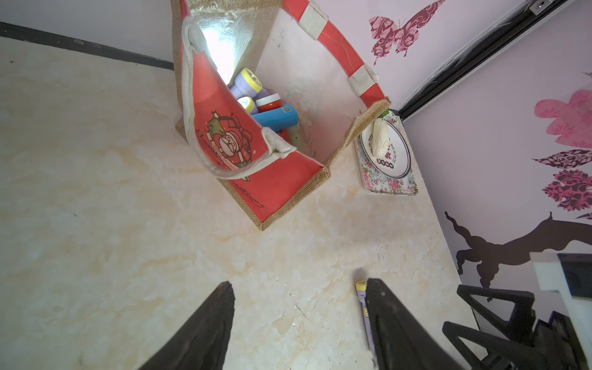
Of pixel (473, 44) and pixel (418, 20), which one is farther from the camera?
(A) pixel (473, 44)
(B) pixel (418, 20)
(A) pixel (473, 44)
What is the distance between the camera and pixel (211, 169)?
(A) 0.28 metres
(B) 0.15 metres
(A) 0.28 metres
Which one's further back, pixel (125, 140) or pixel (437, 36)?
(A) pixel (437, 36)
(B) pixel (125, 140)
(A) pixel (437, 36)
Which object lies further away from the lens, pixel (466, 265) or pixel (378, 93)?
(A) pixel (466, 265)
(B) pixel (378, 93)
(A) pixel (466, 265)
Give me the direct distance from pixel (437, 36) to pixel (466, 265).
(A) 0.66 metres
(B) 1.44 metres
(A) 0.66 metres
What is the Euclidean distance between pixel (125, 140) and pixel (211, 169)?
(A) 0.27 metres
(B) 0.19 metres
(B) 0.19 metres
